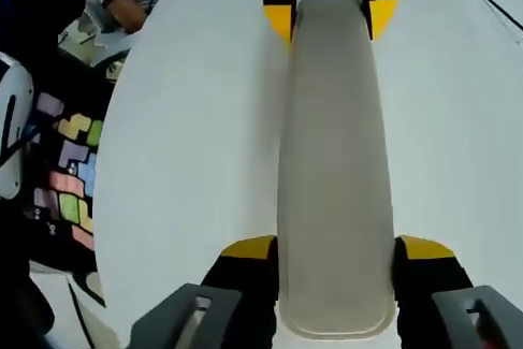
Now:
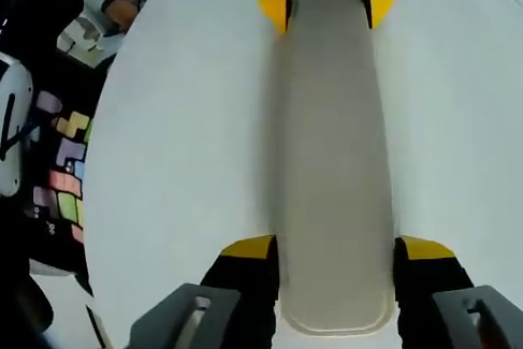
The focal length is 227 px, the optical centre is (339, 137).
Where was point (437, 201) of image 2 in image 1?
[429, 207]
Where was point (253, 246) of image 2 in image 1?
on the gripper
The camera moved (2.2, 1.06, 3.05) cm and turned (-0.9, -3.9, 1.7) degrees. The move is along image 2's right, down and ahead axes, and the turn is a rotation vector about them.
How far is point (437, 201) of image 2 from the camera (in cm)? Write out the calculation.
In image 1: (429, 207)
Lens distortion: too large to triangulate
Depth ~ 13.0 cm
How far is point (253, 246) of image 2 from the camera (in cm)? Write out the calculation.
In image 1: it moves with the camera, so can't triangulate
Depth ~ 8.6 cm
